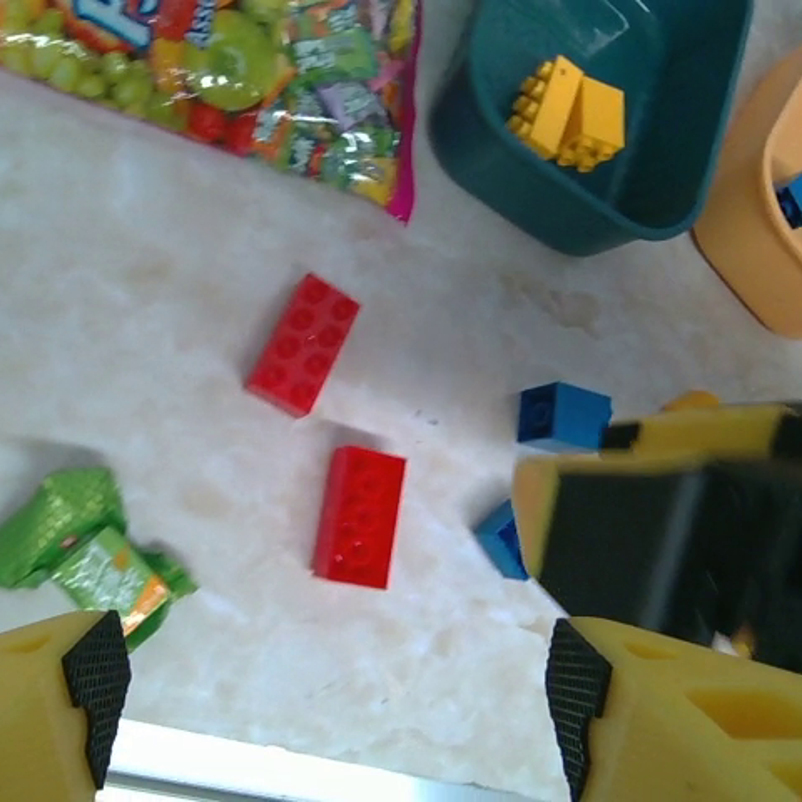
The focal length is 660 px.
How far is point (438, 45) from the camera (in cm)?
39.7
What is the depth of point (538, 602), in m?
0.366
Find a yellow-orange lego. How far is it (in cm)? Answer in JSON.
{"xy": [542, 107], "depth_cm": 37.4}
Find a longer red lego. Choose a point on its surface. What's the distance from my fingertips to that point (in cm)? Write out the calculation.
Where the fingertips would meet: pixel (338, 646), depth ≈ 9.4 cm
Longer red lego: pixel (289, 375), depth ≈ 31.0 cm
Forward = object depth - fingertip depth = 31.0 - 9.4 = 21.6 cm
Right of the fingertips ≈ -2.1 cm
Down from the fingertips ≈ -4.9 cm
Total distance = √(forward² + right² + down²) = √(21.6² + (-2.1)² + (-4.9)²) = 22.2 cm
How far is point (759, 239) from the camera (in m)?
0.414
